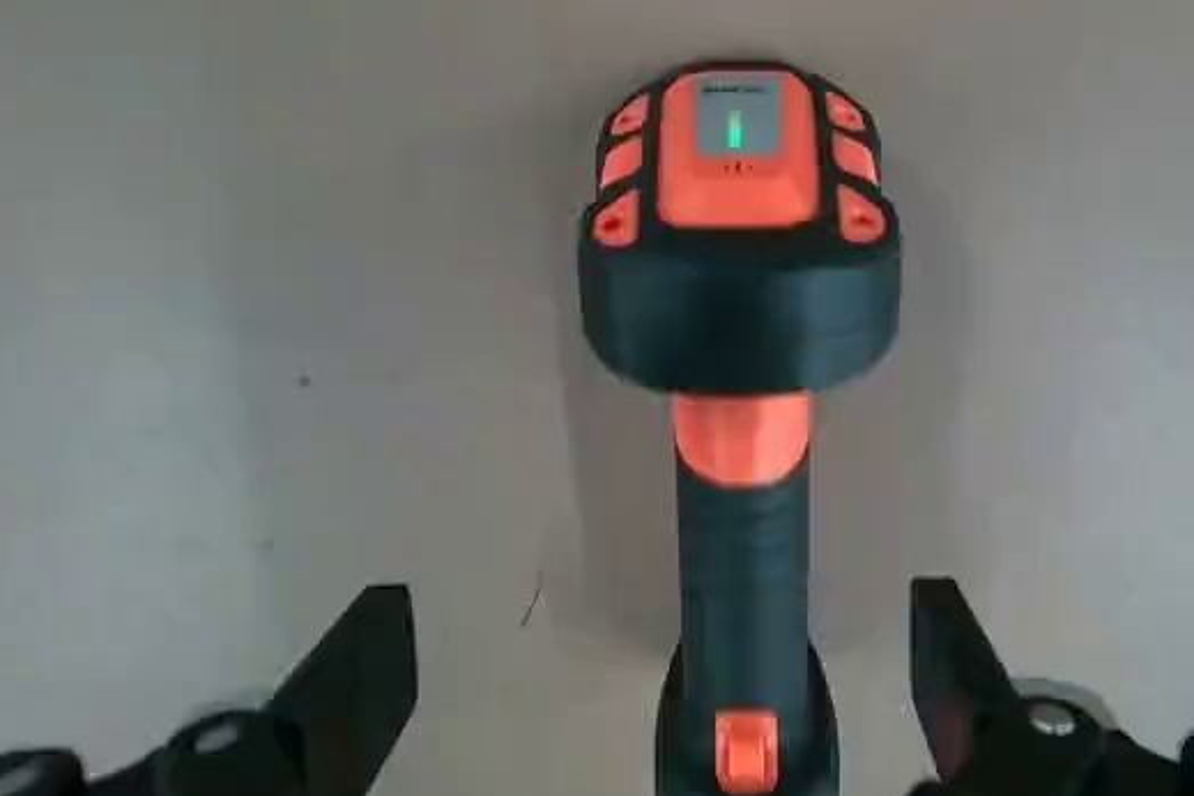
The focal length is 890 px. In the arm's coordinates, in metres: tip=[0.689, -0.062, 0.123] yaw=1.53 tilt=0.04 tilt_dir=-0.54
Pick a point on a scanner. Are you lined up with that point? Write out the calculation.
Scanner: at (741, 323)
Where the gripper would land: (684, 497)
Error right in the picture ≈ 0.012 m
Error up in the picture ≈ 0.043 m
Picture right, in the arm's axes = (cos(yaw), sin(yaw)) = (cos(1.53), sin(1.53)) = (0.041, 0.999)
Picture up, in the arm's axes = (-sin(yaw), cos(yaw)) = (-0.999, 0.041)
Move = error right × picture right + error up × picture up = 0.012 × (0.041, 0.999) + 0.043 × (-0.999, 0.041) = (-0.042, 0.014) m
New position = tip + move = (0.689, -0.062) + (-0.042, 0.014) = (0.647, -0.048) m
Distance to move = √((-0.042)² + 0.014²) = 0.044 m
Lined up (within 0.02 m)? 0.044 ≥ 0.02, so no
